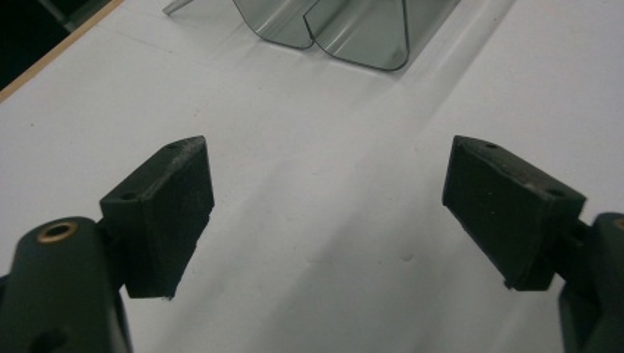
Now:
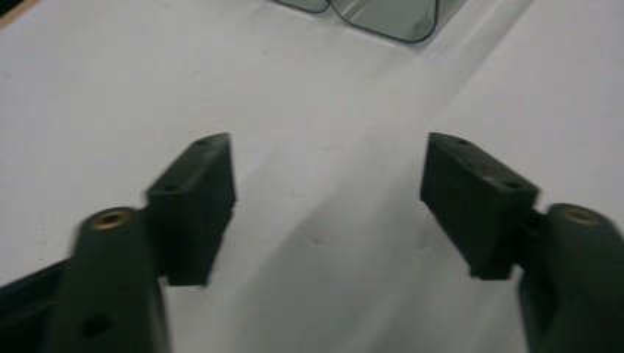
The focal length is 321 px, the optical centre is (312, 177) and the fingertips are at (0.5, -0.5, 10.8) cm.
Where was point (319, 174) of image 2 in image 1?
[311, 197]
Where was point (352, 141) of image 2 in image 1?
[341, 165]
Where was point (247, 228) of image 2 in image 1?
[247, 252]
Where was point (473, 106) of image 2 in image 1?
[450, 126]
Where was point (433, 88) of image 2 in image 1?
[412, 112]
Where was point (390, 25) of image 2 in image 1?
[370, 56]
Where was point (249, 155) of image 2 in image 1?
[248, 184]
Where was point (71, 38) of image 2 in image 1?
[85, 87]
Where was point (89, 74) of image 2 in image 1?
[101, 118]
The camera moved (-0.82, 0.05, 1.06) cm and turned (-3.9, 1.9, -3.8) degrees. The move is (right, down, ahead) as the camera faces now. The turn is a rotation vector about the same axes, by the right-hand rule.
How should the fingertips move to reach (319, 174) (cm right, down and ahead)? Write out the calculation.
In image 1: (311, 197)
Lens distortion: small
Without the rotation = (311, 197) rotated by (3.9, -1.9, 3.8) degrees = (300, 175)
Shift in x = 300 - 319 = -19 px
Pixels from centre = 300 - 312 = -12 px
Depth = (focal length * move right - pixels from centre * move ahead) / shift = (321 * (-0.82) - (-12) * 1.06) / (-19) = (-263.22 - (-12.72)) / (-19) = -250.5 / (-19) = 13.2 cm
Right of the camera = (x - centre x) * depth / focal length = (319 - 312) * 13.2 / 321 = 0.3 cm
Down from the camera = (y - centre y) * depth / focal length = (174 - 177) * 13.2 / 321 = -0.1 cm
From the fingertips = (right, down, depth) - fingertips = (0.3, -0.1, 13.2) - (0.5, -0.5, 10.8) = (-0.2, 0.4, 2.4) cm
If I closed now, would that point be between the fingertips? no
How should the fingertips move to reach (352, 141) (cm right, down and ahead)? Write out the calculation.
In image 1: (341, 165)
Lens distortion: small
Without the rotation = (341, 165) rotated by (3.9, -1.9, 3.8) degrees = (332, 145)
Shift in x = 332 - 352 = -20 px
Pixels from centre = 332 - 312 = 20 px
Depth = (focal length * move right - pixels from centre * move ahead) / shift = (321 * (-0.82) - 20 * 1.06) / (-20) = (-263.22 - 21.2) / (-20) = -284.42 / (-20) = 14.2 cm
Right of the camera = (x - centre x) * depth / focal length = (352 - 312) * 14.2 / 321 = 1.8 cm
Down from the camera = (y - centre y) * depth / focal length = (141 - 177) * 14.2 / 321 = -1.6 cm
From the fingertips = (right, down, depth) - fingertips = (1.8, -1.6, 14.2) - (0.5, -0.5, 10.8) = (1.3, -1.1, 3.4) cm
If I closed now, would that point be between the fingertips? no
